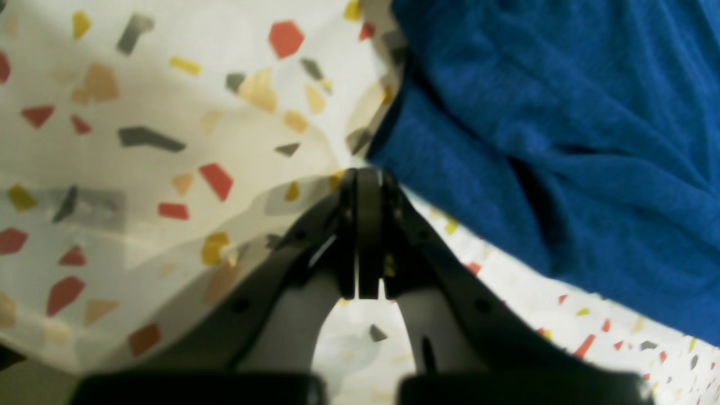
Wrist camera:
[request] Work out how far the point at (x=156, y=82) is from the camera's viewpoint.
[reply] 0.102 meters
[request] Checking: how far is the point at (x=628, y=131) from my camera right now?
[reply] 0.159 meters
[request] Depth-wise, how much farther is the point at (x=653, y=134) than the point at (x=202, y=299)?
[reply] 0.054 meters
